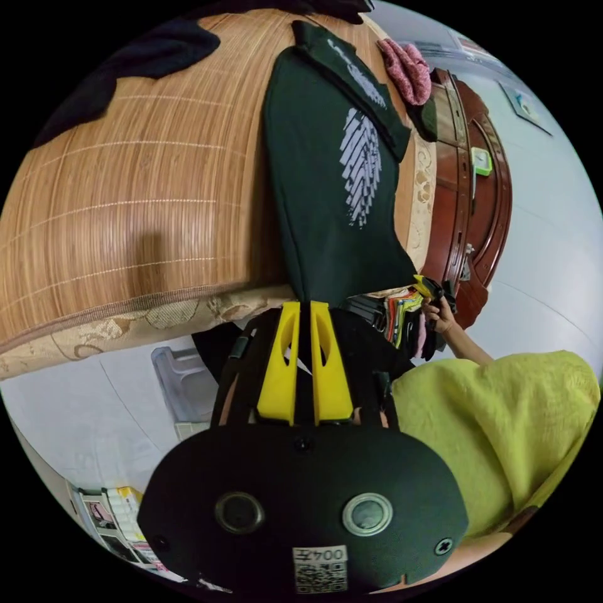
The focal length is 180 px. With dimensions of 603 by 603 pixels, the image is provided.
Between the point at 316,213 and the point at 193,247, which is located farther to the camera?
the point at 316,213

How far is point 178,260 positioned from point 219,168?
0.120m

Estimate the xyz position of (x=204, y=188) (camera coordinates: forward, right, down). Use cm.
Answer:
(15.8, -11.4, -13.7)

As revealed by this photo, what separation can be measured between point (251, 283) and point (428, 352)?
3.445ft

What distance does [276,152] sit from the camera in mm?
194

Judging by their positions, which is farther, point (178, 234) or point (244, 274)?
point (244, 274)

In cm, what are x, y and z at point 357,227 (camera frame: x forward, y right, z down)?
(40.6, 13.4, -20.3)

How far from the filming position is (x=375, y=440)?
46 mm

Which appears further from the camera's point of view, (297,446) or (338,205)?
(338,205)

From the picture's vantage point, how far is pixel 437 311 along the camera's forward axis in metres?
0.415

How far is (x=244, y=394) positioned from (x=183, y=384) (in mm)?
606

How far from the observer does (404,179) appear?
602mm

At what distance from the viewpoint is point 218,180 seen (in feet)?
0.539

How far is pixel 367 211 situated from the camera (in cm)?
41.6

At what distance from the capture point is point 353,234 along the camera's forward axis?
15.91 inches

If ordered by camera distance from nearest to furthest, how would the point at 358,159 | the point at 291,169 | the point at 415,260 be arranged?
the point at 291,169 < the point at 358,159 < the point at 415,260

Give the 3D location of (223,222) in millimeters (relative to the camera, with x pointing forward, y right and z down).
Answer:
(192, -99, -106)

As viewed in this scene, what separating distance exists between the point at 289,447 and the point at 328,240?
353 mm

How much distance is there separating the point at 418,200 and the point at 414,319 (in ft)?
2.113

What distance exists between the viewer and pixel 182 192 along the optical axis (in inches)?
5.60

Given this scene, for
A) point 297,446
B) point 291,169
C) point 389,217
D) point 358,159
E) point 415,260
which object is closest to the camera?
point 297,446

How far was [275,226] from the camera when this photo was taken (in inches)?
9.66

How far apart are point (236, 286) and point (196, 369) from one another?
1.600 ft
